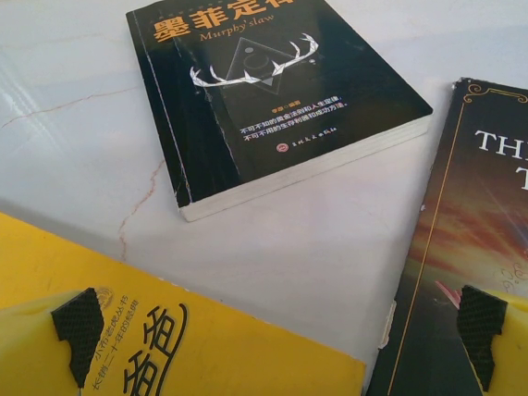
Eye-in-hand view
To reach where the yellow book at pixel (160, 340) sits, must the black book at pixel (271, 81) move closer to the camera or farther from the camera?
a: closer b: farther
a
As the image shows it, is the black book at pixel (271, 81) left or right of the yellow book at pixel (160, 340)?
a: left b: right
b
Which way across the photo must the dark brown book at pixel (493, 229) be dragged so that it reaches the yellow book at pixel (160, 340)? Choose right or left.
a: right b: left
b
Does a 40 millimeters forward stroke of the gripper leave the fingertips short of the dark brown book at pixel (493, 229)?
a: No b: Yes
b
